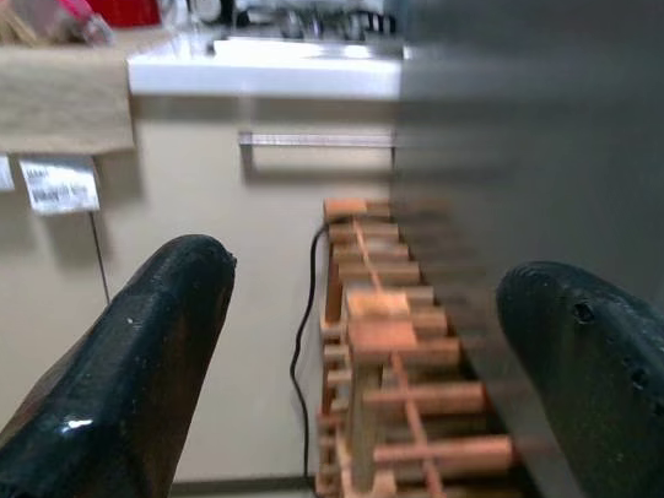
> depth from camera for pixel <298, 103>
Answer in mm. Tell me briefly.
It's 554 millimetres away.
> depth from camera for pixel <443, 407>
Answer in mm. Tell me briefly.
It's 330 millimetres away.
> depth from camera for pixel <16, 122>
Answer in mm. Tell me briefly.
It's 516 millimetres away.
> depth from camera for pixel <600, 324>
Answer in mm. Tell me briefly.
It's 72 millimetres away.
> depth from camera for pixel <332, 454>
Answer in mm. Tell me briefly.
It's 761 millimetres away.
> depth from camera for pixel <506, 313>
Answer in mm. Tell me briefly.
It's 103 millimetres away.
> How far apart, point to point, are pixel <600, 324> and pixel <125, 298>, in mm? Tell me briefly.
Around 69 millimetres, point to point.
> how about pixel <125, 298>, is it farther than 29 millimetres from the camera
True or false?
True
